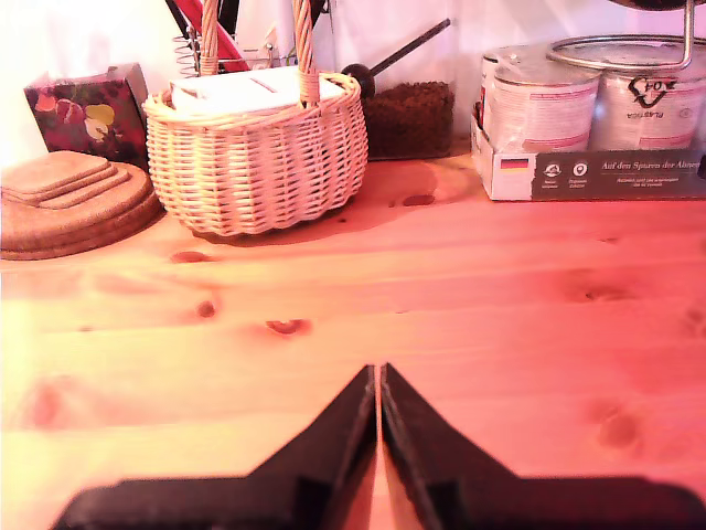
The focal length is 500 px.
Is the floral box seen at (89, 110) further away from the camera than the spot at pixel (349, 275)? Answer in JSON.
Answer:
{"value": true}
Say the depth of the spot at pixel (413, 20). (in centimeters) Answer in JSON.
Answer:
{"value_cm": 61.1}
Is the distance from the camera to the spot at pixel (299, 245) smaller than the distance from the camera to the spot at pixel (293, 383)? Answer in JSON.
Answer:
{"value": false}
